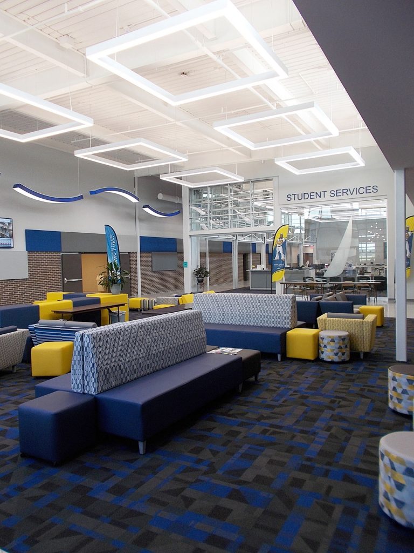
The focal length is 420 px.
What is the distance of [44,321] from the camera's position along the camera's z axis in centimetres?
665

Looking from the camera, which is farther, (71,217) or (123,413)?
(71,217)

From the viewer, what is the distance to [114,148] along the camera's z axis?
952 centimetres

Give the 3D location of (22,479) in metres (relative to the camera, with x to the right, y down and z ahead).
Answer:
(-1.39, 1.53, 3.21)

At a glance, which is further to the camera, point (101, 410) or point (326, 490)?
point (101, 410)

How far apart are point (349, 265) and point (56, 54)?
1137cm

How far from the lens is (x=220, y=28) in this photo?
6906mm

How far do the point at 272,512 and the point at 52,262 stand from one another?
13.1 metres

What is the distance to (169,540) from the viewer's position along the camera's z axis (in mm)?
2477

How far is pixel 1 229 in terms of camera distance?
12.6 meters

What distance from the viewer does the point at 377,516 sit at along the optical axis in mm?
2658

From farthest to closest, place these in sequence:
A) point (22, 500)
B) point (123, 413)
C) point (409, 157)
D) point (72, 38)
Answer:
point (72, 38)
point (409, 157)
point (123, 413)
point (22, 500)

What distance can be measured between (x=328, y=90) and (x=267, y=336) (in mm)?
6566

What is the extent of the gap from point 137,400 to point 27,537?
1.26m

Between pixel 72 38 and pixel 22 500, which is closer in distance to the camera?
pixel 22 500

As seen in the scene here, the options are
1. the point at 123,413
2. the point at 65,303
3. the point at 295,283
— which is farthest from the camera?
the point at 295,283

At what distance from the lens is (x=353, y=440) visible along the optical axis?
12.2 feet

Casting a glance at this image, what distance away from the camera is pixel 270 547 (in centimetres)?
240

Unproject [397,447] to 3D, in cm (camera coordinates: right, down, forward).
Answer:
(117, 105, 261)

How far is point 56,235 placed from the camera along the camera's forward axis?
14.5 meters

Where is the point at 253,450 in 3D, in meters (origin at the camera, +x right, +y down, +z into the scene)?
(0.39, 1.46, 3.59)

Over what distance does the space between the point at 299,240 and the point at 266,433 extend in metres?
12.6

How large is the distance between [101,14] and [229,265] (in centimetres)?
1867
